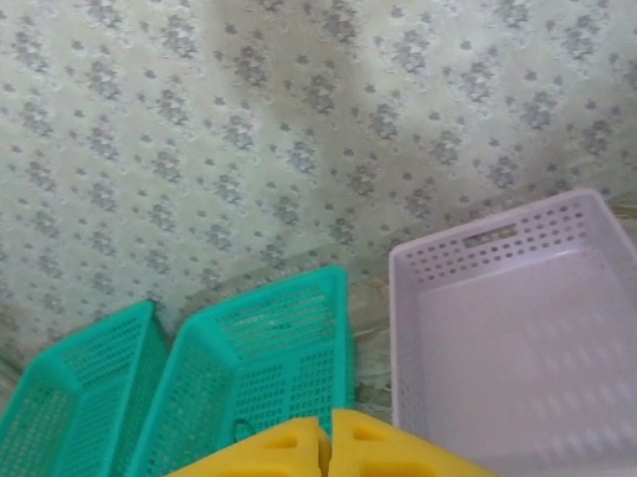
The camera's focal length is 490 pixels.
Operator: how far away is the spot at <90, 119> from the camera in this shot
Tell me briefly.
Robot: I'd say 62.8 cm.
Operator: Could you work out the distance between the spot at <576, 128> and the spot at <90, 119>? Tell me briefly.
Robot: Around 61.5 cm, point to point.
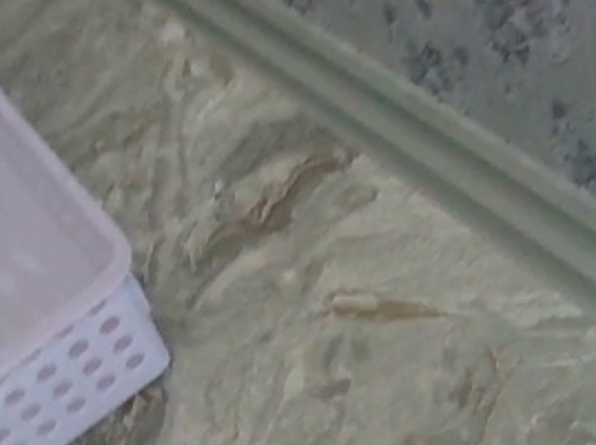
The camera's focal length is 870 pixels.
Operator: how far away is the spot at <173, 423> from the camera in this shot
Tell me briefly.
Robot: I'd say 35.3 cm.
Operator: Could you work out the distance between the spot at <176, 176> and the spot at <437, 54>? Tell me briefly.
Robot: Around 15.3 cm, point to point.
